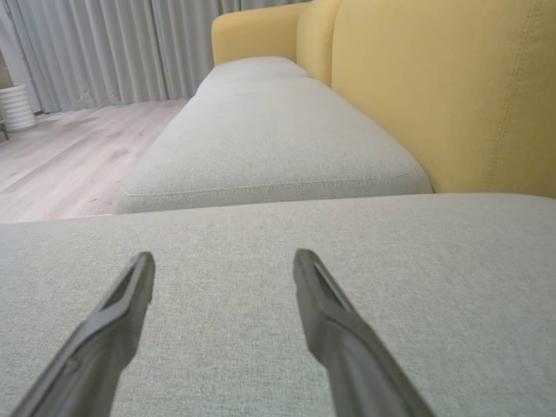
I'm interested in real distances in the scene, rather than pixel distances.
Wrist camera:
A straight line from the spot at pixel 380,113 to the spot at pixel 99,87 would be 3.418 metres long.
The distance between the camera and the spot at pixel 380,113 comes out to 0.903 metres.
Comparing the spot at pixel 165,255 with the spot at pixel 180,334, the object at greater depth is the spot at pixel 165,255.
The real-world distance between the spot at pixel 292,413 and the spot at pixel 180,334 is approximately 0.087 metres.
